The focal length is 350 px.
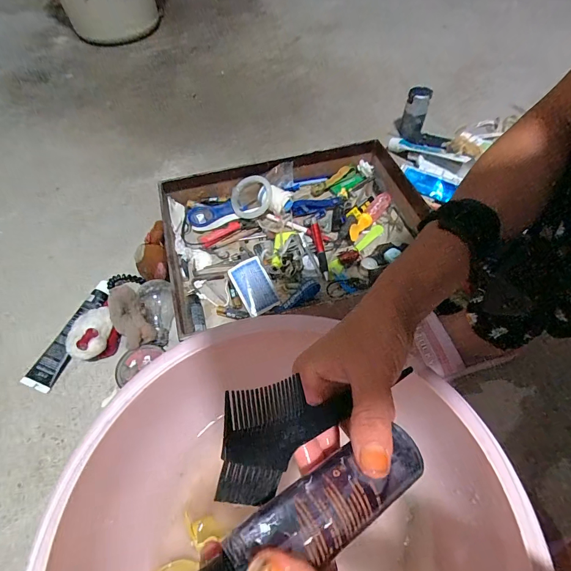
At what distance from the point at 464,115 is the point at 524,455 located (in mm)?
789

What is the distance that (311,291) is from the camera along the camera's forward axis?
52.1 cm

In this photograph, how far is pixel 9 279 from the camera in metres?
0.58

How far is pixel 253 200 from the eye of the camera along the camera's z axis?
64.8 cm

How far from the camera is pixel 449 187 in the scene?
2.151 ft

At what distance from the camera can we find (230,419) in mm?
185

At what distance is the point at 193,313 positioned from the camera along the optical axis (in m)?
0.50

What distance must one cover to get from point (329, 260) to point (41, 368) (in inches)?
17.91

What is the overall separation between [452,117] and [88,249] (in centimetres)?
86.9

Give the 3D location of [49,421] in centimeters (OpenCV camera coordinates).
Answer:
(-30.5, 17.6, 44.9)

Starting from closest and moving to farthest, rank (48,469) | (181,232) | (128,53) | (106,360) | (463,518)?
1. (463,518)
2. (48,469)
3. (106,360)
4. (181,232)
5. (128,53)

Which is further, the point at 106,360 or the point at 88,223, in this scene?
the point at 88,223

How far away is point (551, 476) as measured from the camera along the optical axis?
41.8 cm

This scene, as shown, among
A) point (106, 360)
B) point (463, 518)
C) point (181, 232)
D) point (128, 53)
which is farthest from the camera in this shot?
point (128, 53)

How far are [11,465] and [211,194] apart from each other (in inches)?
19.55

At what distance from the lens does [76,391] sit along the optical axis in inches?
18.45

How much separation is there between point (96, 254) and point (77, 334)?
20.7 centimetres

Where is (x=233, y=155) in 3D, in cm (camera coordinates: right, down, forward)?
(-11.4, -28.4, 75.8)

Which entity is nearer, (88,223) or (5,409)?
(5,409)

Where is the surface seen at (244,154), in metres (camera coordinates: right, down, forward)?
(-0.091, -0.286, 0.763)

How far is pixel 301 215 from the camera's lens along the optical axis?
25.18 inches

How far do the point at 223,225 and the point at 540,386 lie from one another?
53.6 centimetres

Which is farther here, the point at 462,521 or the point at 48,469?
the point at 48,469
